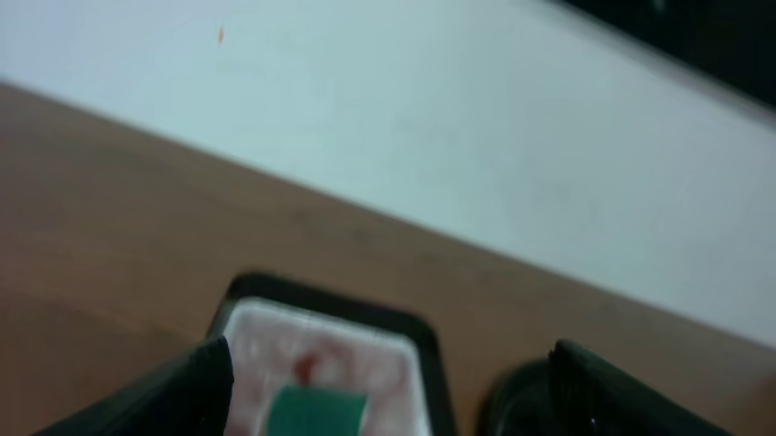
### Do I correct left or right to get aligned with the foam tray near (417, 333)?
Confirmed: right.

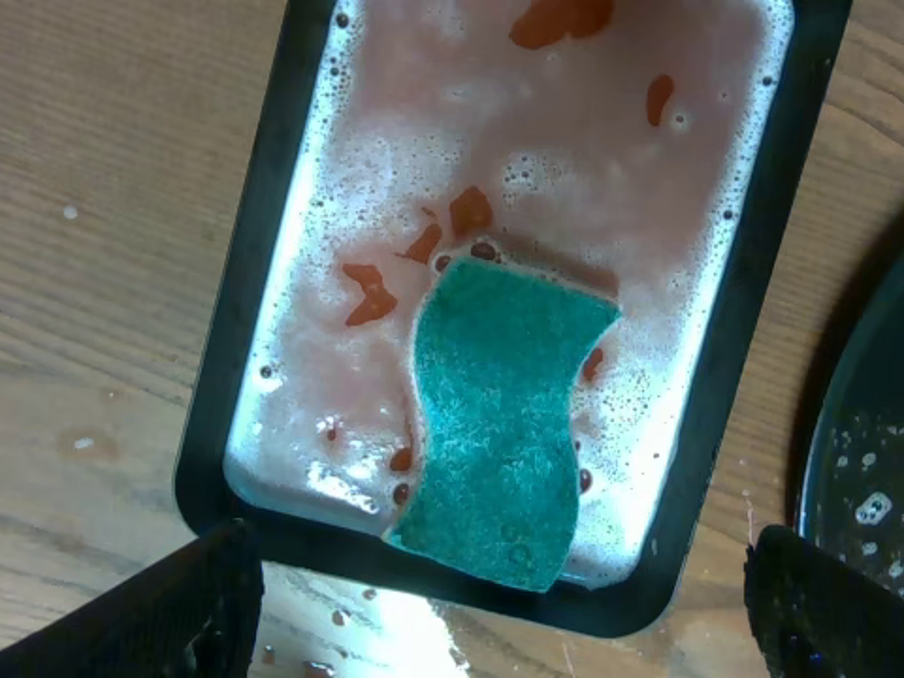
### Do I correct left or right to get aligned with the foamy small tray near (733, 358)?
Confirmed: right.

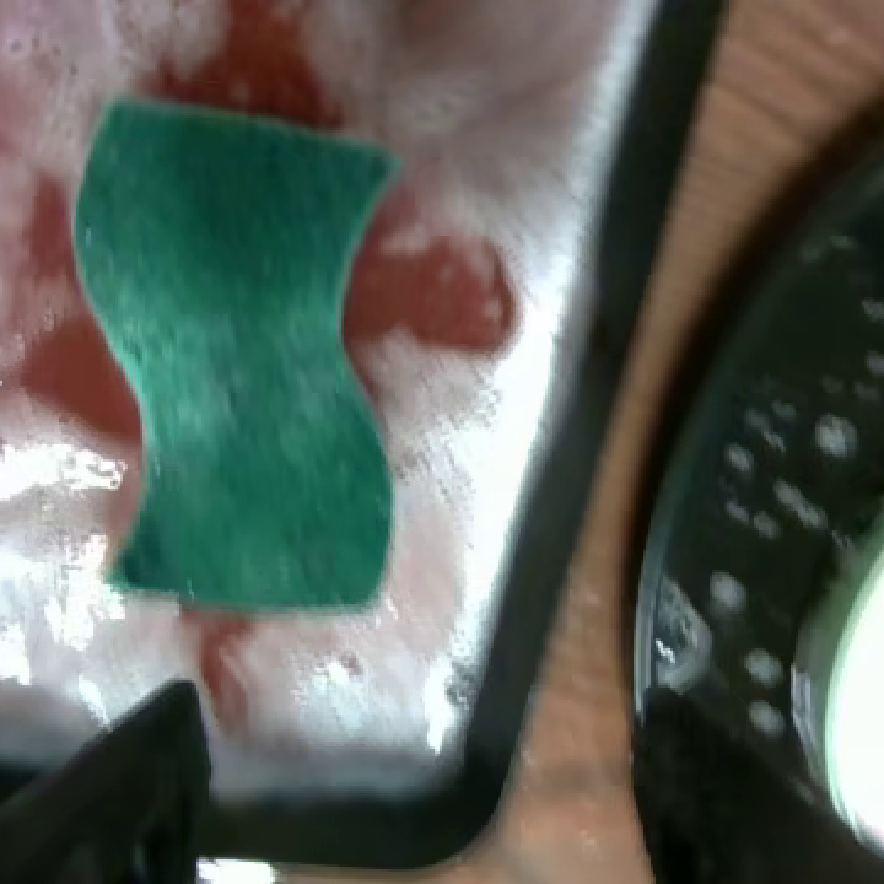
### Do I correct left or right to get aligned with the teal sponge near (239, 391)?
Confirmed: left.

